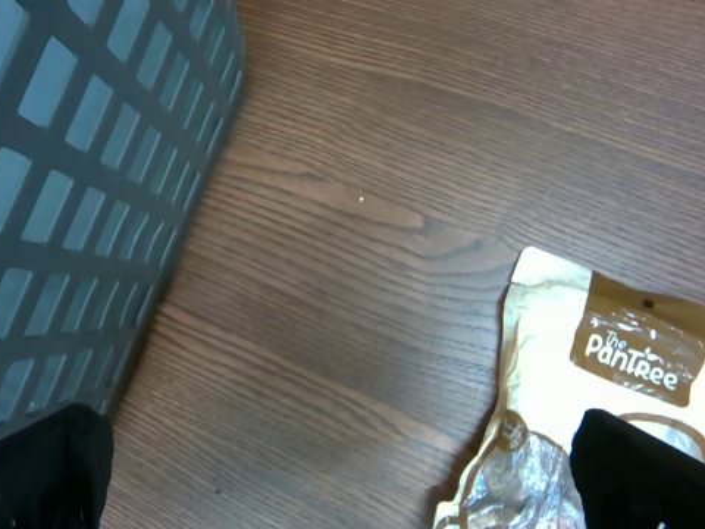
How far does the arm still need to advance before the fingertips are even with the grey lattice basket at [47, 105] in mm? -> ~88 mm
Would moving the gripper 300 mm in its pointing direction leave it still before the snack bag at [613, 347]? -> no
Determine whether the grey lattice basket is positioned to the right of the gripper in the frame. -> no
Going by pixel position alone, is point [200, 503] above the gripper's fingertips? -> no
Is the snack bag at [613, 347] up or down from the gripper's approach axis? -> down
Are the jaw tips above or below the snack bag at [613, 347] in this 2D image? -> below
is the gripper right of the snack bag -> no
